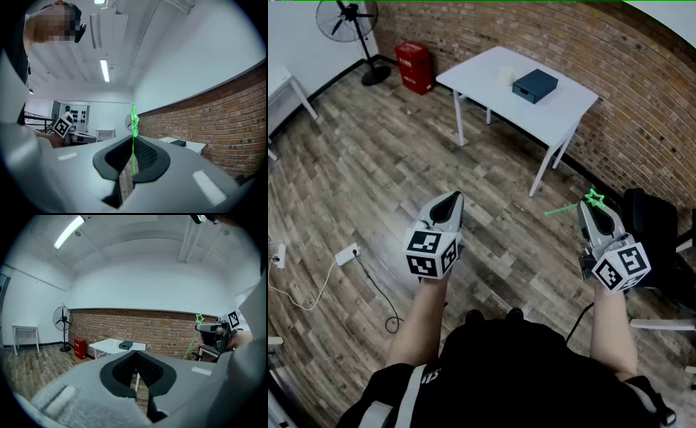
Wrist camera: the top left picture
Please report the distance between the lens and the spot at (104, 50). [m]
about 1.637 m
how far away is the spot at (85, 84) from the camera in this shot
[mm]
about 3177 mm
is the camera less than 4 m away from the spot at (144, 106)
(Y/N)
Y
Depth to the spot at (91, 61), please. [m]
about 1.959 m
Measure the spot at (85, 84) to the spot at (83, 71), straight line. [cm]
about 96.7 cm
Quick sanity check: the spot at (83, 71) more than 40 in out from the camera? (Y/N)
Y
